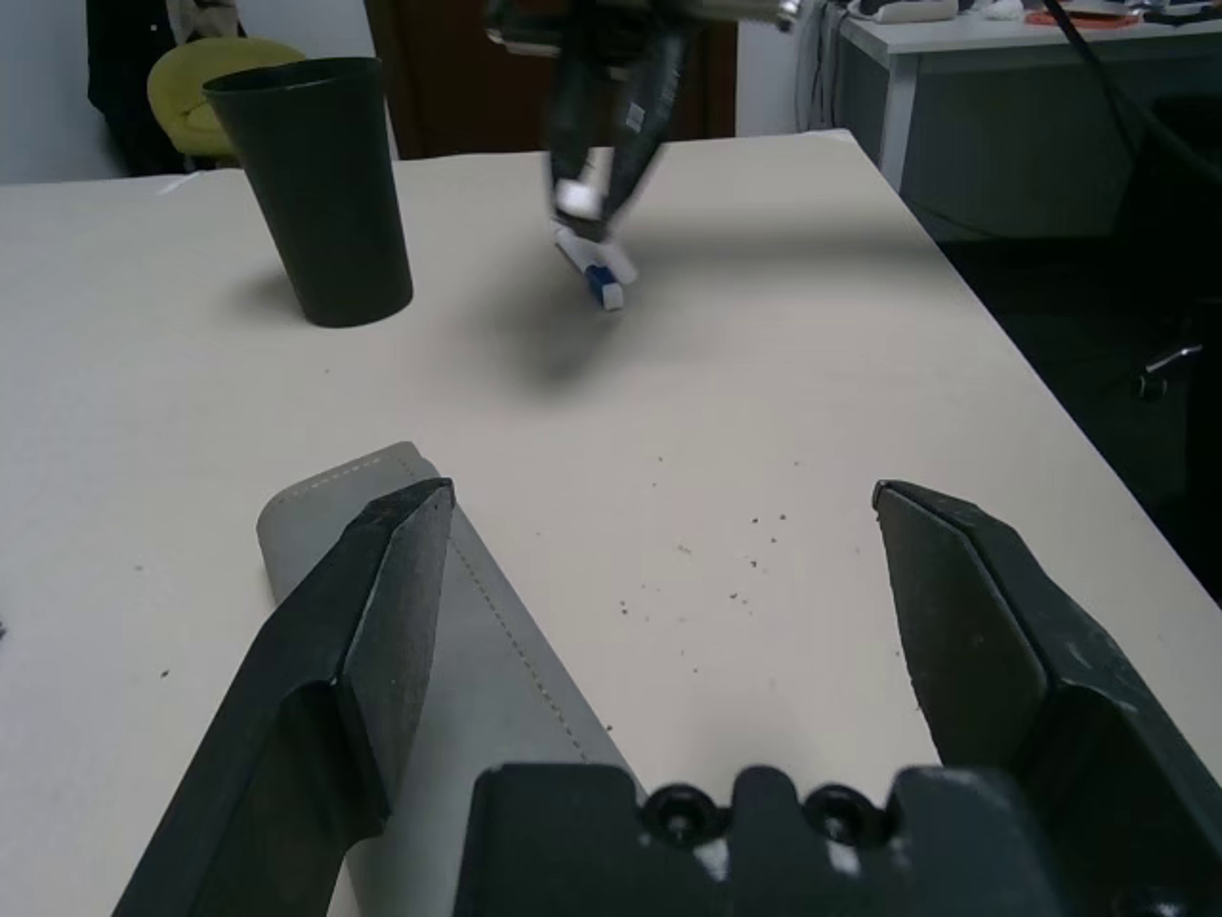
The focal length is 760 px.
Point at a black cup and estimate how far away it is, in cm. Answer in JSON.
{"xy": [302, 123], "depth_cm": 36.4}
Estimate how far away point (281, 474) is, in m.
0.31
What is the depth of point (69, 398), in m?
0.38
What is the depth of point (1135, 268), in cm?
205.1
